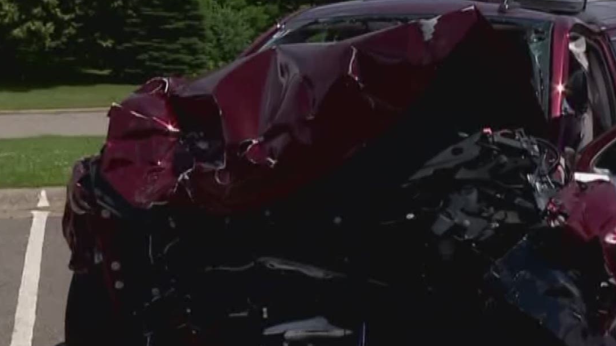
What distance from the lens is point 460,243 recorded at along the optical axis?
4.08m

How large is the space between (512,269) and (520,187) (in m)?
0.37

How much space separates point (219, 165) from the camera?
4.33m

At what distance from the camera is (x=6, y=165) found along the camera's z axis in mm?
11730

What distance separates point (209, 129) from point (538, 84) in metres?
1.59

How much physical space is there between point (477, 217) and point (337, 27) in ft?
8.09

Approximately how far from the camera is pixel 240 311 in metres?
4.39

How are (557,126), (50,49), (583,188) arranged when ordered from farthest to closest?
(50,49) > (557,126) > (583,188)

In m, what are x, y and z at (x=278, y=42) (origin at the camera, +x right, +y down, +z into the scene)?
(-0.17, -0.75, 6.40)

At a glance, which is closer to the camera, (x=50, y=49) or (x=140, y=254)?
(x=140, y=254)

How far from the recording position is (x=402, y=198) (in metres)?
4.25

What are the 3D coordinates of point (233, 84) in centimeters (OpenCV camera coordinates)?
(-31, -36, 460)

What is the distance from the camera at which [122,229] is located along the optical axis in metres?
4.58

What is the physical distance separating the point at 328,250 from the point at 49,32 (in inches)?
1254

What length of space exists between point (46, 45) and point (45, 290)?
95.1 feet

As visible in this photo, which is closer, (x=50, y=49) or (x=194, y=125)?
(x=194, y=125)

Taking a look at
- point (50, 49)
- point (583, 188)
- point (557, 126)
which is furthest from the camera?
point (50, 49)

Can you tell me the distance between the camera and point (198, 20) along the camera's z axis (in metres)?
35.9

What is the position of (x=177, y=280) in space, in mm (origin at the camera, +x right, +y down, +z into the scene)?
(-526, 435, 4487)

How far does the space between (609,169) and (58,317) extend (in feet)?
11.2

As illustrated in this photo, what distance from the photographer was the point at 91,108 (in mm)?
28778

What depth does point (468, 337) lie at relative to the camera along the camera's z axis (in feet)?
13.7

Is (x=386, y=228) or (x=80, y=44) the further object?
(x=80, y=44)
